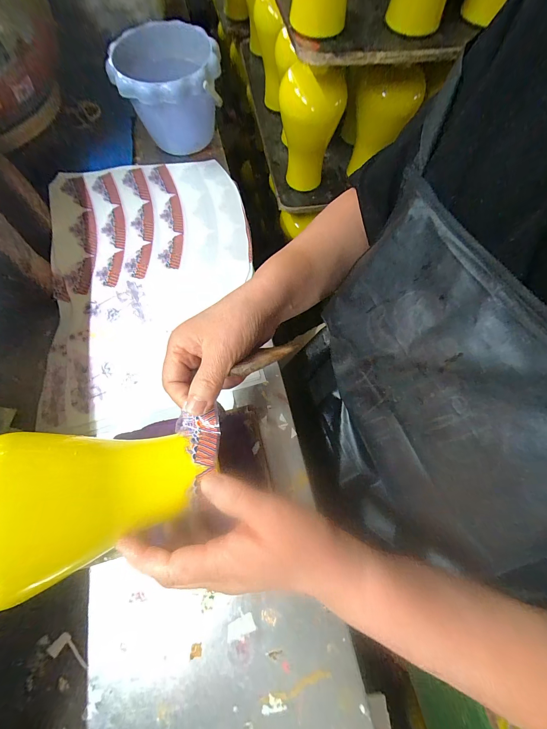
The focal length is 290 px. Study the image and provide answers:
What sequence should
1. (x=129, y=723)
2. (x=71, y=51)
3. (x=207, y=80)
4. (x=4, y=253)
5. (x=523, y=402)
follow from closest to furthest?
(x=523, y=402)
(x=129, y=723)
(x=4, y=253)
(x=207, y=80)
(x=71, y=51)

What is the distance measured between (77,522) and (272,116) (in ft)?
2.708

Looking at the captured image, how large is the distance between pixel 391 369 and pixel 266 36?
691 mm

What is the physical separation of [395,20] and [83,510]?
25.76 inches

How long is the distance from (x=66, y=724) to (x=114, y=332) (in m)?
0.386

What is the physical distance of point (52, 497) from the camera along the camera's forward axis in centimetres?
19.4

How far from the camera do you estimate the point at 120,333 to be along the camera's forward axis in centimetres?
38.8

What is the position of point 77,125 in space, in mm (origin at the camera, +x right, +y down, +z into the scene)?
(-325, -397, 488)

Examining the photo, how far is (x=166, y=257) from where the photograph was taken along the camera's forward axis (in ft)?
1.411

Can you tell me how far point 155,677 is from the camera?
0.275 m

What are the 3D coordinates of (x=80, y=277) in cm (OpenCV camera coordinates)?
(-27.2, -12.3, 41.5)

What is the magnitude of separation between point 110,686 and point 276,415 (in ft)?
0.971

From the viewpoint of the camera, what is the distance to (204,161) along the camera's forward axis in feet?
1.648

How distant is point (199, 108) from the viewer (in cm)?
43.4

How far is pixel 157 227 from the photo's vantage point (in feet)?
1.500

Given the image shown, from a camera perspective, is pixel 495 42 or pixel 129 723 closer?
pixel 495 42

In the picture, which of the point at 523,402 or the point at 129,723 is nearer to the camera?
the point at 523,402

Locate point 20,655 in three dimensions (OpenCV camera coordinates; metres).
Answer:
(-0.238, 0.274, 0.277)

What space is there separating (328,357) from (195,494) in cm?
30.0

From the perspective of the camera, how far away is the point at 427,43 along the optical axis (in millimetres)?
353

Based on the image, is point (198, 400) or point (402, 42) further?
point (402, 42)

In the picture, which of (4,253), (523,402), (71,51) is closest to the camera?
(523,402)

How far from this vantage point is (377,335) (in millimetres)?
240
